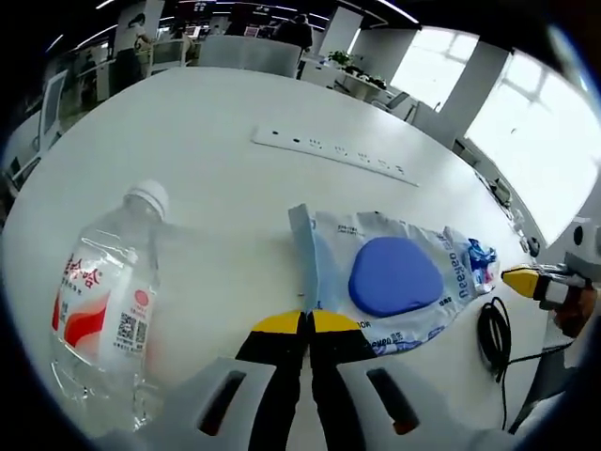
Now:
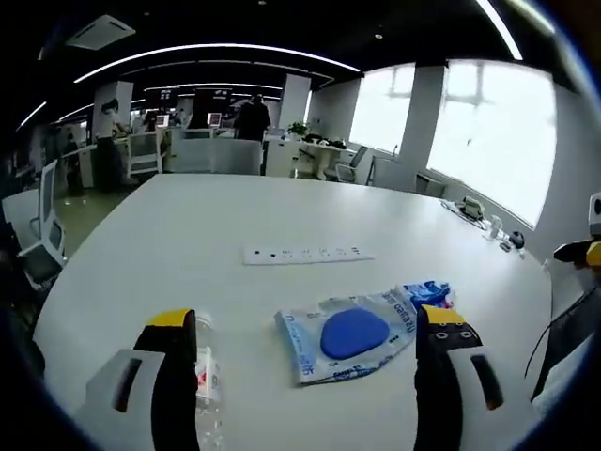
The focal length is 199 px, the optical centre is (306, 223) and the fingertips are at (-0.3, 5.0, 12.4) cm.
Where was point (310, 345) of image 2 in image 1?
[333, 280]
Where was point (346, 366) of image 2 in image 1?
[382, 332]
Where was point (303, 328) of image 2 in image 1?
[328, 247]
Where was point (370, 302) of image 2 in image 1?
[423, 237]
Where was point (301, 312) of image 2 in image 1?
[331, 220]
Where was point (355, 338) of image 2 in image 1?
[400, 286]
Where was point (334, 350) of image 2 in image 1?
[368, 299]
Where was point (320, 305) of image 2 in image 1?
[359, 218]
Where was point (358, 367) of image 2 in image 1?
[397, 337]
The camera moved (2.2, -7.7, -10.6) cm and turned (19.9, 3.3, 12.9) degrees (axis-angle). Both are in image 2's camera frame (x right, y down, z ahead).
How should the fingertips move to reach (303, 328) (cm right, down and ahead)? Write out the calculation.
Match in image 1: (328, 247)
Lens distortion: small
Corrected for the turn = (328, 247) rotated by (-19.9, -3.3, -12.9) degrees = (332, 317)
Disparity in x = 332 − 303 = 29 px
Pixels from centre = 332 − 306 = 26 px
Depth = (focal length × move right − pixels from centre × move ahead) ÷ disparity = (199 × 2.2 − 26 × (-10.6)) ÷ 29 = (437.8 − (-275.6)) ÷ 29 = 713.4 ÷ 29 = 24.6 cm
Right of the camera ≈ -0.4 cm
Down from the camera ≈ 14.4 cm
From the fingertips = (right, down, depth) − fingertips = (-0.4, 14.4, 24.6) − (-0.3, 5.0, 12.4) = (-0.1, 9.4, 12.2) cm
If I closed now, would that point be between the fingertips? no
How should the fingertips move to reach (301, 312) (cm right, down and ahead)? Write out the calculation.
Match in image 1: (331, 220)
Lens distortion: too large to triangulate
Depth by eye ≈ 26.3 cm
Right of the camera ≈ -0.6 cm
Down from the camera ≈ 12.6 cm
From the fingertips = (right, down, depth) − fingertips = (-0.6, 12.6, 26.3) − (-0.3, 5.0, 12.4) = (-0.3, 7.6, 13.9) cm
If I closed now, would that point be between the fingertips? no
